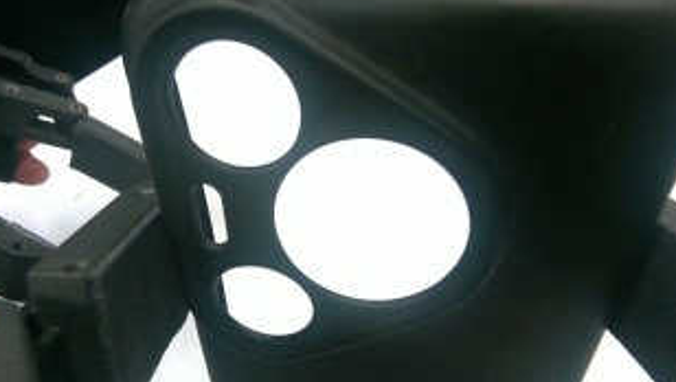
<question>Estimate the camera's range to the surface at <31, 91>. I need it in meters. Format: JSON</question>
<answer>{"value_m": 0.199}</answer>
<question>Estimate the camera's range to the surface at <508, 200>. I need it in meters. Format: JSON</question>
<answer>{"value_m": 0.075}</answer>
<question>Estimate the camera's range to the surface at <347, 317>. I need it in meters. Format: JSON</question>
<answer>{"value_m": 0.084}</answer>
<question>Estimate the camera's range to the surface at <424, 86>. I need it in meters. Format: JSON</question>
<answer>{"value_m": 0.068}</answer>
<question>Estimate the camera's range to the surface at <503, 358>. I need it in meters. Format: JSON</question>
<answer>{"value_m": 0.086}</answer>
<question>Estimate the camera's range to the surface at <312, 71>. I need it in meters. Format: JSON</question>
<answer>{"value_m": 0.068}</answer>
